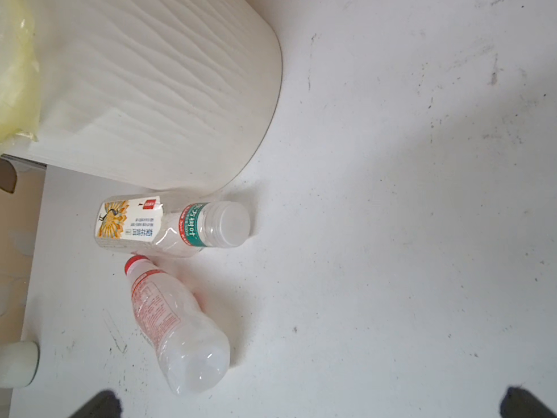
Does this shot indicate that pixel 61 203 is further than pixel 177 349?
Yes

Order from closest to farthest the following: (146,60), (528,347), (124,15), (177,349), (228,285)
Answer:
(528,347) → (124,15) → (146,60) → (177,349) → (228,285)

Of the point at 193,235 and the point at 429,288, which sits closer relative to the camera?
the point at 429,288

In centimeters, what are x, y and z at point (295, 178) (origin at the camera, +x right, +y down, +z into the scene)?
(1.9, -2.8, 35.6)

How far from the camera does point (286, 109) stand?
38.6cm

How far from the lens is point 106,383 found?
1.623ft

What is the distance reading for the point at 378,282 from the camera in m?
0.275

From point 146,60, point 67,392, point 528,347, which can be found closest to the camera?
point 528,347

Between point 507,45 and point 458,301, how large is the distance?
0.547 feet

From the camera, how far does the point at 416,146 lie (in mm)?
278

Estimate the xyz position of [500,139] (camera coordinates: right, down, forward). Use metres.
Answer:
(0.147, -0.043, 0.238)

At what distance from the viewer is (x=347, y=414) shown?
0.270 metres

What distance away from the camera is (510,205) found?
22.5cm

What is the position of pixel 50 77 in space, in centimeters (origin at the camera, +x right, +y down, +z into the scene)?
(-14.7, -8.1, 26.2)

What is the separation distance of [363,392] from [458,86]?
0.704 ft

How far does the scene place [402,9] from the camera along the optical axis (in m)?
0.315

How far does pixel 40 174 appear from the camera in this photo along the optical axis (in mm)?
914

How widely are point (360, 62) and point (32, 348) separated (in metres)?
0.641

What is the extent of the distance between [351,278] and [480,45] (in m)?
0.187

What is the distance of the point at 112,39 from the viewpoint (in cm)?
27.4

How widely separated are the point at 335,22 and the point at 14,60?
265 millimetres

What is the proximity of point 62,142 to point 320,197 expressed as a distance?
0.681ft
